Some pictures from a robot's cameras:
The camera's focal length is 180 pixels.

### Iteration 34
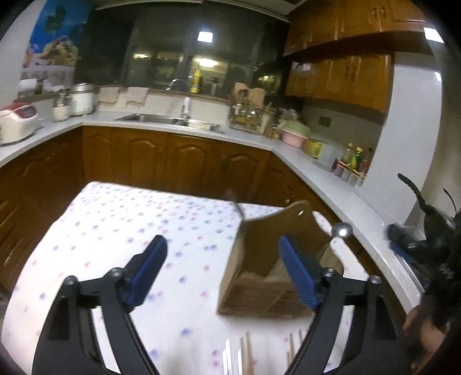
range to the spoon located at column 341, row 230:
21.0 cm
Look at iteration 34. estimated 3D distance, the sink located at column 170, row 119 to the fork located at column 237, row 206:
118.0 cm

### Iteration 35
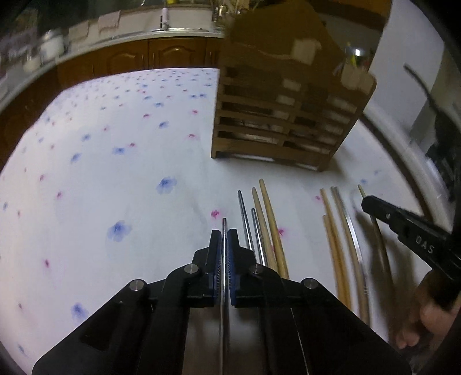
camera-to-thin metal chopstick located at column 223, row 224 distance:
13.6 cm
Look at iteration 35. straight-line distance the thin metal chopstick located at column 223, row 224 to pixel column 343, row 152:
23.3 cm
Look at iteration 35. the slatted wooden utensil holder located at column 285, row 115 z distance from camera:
14.1 cm
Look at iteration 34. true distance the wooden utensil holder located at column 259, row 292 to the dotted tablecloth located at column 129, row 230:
27.9 cm
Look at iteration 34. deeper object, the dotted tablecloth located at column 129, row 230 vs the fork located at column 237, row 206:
the fork
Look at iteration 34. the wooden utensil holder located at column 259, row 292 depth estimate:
18.4 cm
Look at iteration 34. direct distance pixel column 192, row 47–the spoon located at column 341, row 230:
191.5 cm
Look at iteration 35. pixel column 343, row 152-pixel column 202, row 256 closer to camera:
pixel column 202, row 256
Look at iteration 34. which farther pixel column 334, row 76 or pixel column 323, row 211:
pixel column 334, row 76
